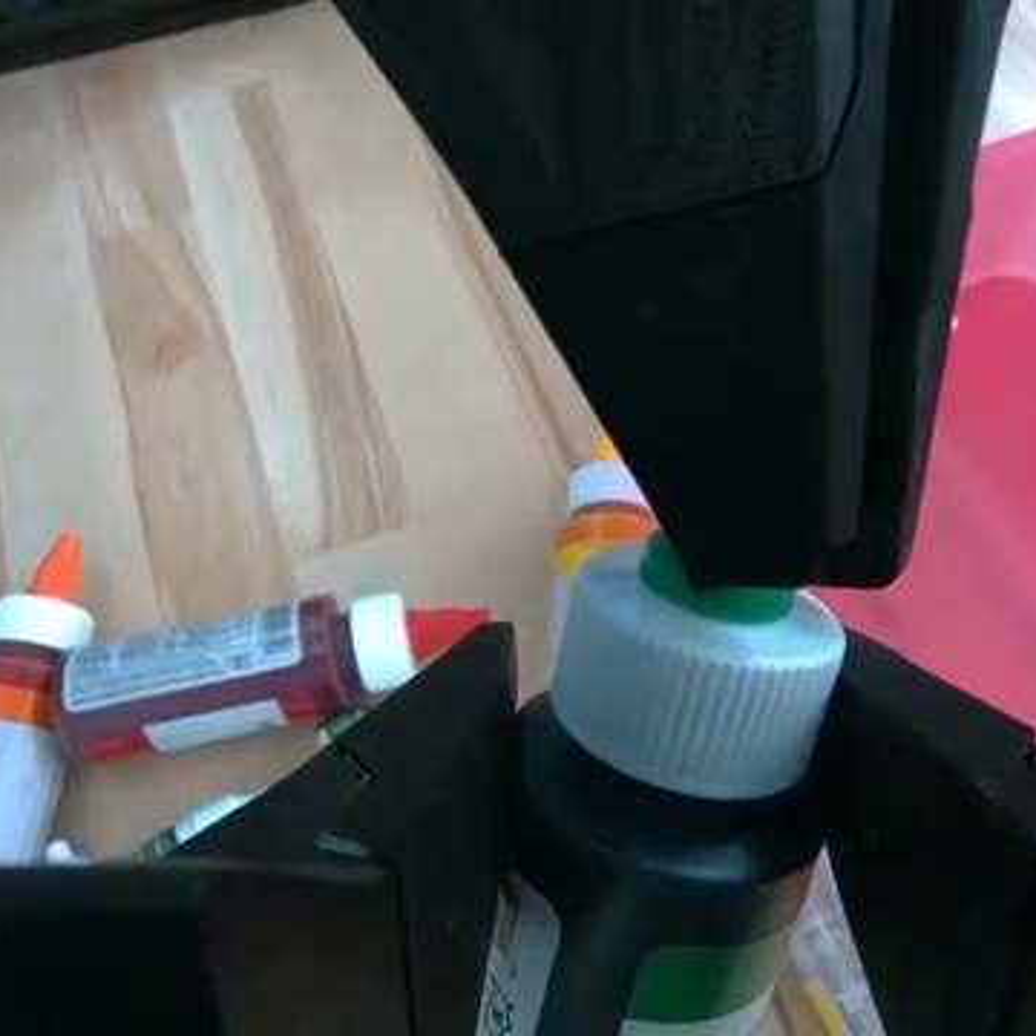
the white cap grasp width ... 26 mm
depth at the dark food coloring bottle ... 85 mm
